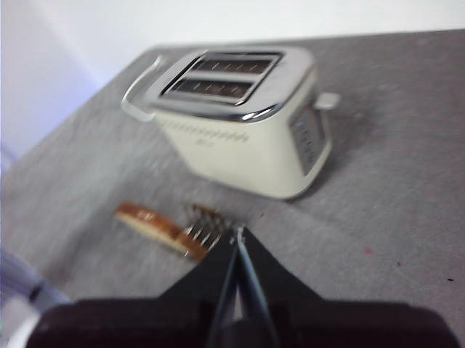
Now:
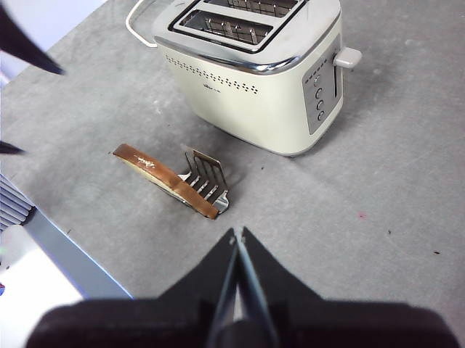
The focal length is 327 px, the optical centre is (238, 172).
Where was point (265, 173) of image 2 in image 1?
[265, 219]
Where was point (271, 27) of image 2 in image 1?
[253, 83]
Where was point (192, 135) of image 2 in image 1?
[191, 192]
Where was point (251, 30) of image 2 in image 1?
[234, 88]
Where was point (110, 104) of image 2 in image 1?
[110, 173]
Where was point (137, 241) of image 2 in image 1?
hidden
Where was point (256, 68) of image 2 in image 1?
[243, 117]
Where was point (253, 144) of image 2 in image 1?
[251, 193]
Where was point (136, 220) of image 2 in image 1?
[138, 283]
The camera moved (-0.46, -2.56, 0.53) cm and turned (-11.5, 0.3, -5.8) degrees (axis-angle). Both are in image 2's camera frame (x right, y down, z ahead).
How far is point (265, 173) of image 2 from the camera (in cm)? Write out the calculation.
Match in image 1: (265, 219)
Lens distortion: small
With the camera's turn undone = (265, 219) rotated by (11.5, -0.3, 5.8) degrees = (262, 156)
Disparity in y = 156 - 173 = -17 px
Pixels from centre = 156 - 172 = -16 px
Depth = (focal length × move down - pixels from centre × move ahead) / disparity = (327 × (-2.56) - (-16) × 0.53) / (-17) = (-837.12 - (-8.48)) / (-17) = -828.64 / (-17) = 48.7 cm
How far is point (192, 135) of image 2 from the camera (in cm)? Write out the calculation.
Match in image 1: (191, 192)
Lens distortion: small
With the camera's turn undone = (191, 192) rotated by (11.5, -0.3, 5.8) degrees = (190, 121)
Disparity in y = 121 - 135 = -14 px
Pixels from centre = 121 - 172 = -51 px
Depth = (focal length × move down - pixels from centre × move ahead) / disparity = (327 × (-2.56) - (-51) × 0.53) / (-14) = (-837.12 - (-27.03)) / (-14) = -810.09 / (-14) = 57.9 cm
